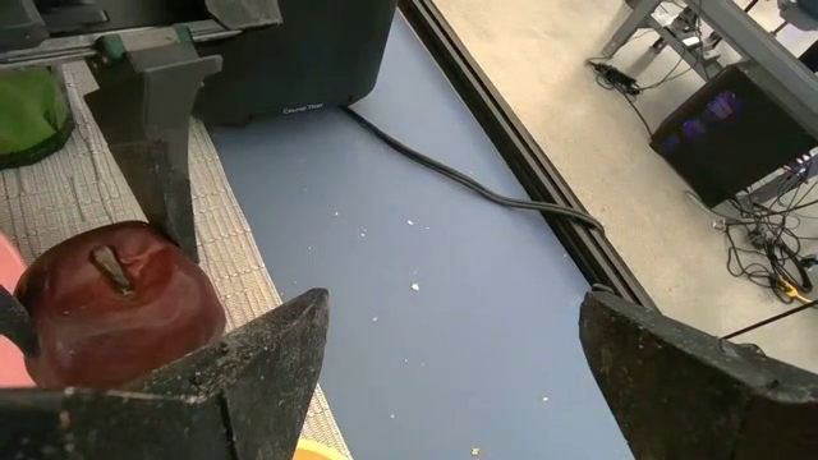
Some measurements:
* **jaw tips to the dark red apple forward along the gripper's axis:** 2.4 centimeters
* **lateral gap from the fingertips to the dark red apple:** 10.8 centimeters to the left
